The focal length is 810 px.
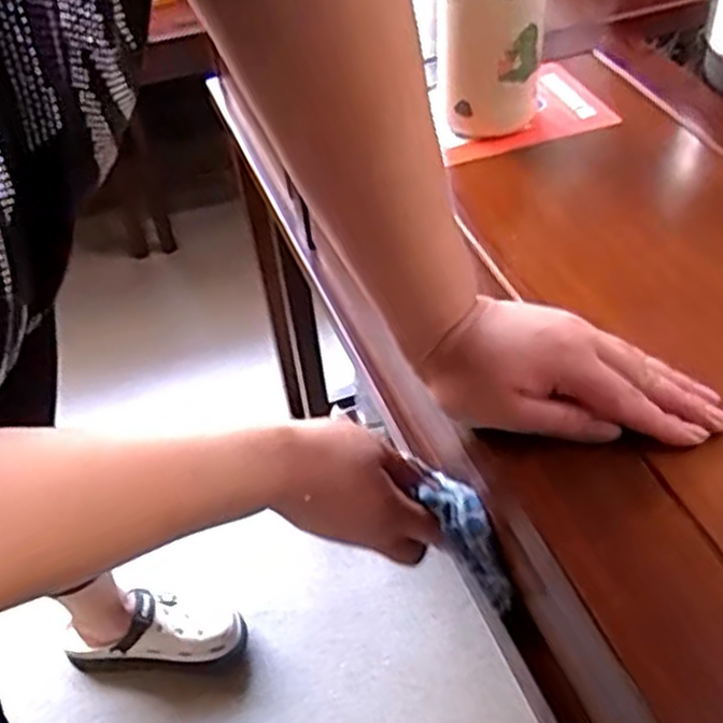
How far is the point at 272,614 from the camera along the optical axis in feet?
3.761

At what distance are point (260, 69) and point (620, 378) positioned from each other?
230 mm

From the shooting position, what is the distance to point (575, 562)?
388mm

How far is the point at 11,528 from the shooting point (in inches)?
14.38

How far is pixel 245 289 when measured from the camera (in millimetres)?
1808

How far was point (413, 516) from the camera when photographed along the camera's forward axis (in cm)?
50.8

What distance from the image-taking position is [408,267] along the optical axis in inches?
17.13

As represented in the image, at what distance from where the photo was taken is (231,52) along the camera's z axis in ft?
1.263

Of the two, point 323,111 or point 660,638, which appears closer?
point 660,638

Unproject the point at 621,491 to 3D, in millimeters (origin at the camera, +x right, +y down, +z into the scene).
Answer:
(137, 70, 420)

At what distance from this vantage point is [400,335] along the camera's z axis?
1.498ft

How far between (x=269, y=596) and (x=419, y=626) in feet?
0.746

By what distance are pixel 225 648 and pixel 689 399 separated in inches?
32.57

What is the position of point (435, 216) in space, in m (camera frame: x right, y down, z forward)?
(0.038, -0.069, 0.434)

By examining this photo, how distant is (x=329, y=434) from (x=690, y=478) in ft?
0.683

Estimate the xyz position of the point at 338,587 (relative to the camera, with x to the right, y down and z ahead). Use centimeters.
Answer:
(-3.4, 34.6, 119.0)

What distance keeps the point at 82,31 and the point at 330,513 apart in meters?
0.300

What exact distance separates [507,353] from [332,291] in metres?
0.355

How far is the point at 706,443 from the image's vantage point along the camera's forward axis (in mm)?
432
